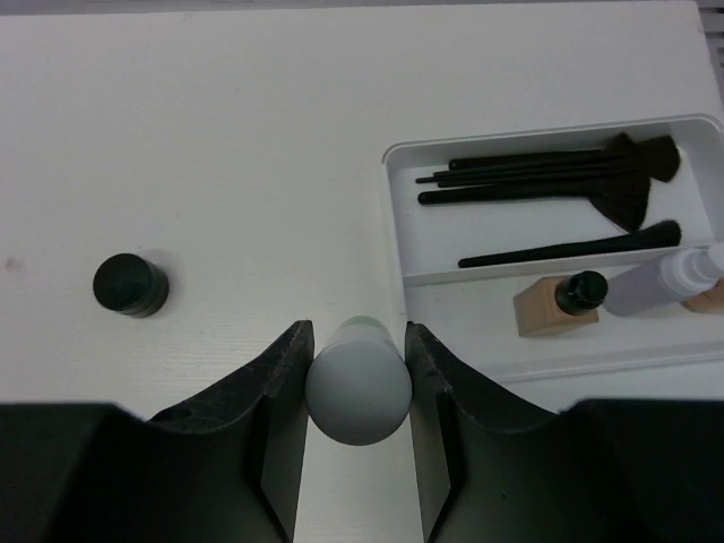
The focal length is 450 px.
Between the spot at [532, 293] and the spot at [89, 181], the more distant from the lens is the spot at [89, 181].
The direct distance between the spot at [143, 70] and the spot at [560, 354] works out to 0.44m.
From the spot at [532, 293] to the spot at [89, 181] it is 0.37m.
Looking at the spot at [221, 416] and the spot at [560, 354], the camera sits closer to the spot at [221, 416].
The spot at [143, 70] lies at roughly 0.41m from the camera.
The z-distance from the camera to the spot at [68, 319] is 0.35m.
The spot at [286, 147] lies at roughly 0.39m from the camera.
